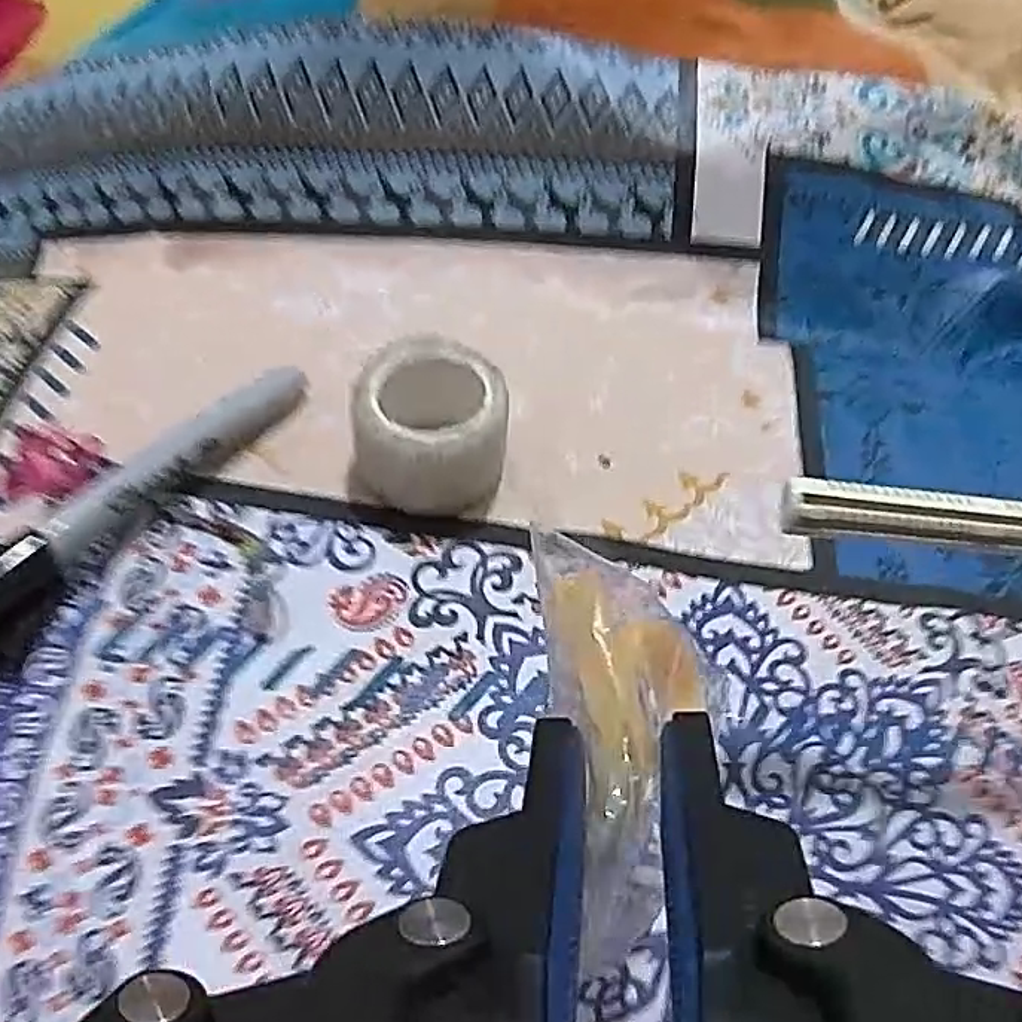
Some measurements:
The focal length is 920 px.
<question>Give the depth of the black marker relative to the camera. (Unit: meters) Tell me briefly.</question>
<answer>Approximately 0.177 metres.</answer>
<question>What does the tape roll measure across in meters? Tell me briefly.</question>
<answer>0.035 metres or so.</answer>
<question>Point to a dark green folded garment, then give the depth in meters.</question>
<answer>I don't see the dark green folded garment anywhere in the frame.</answer>
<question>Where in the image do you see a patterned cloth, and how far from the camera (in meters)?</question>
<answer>[328, 747], 0.172 metres</answer>
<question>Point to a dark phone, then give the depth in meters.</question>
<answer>I can't spot any dark phone.</answer>
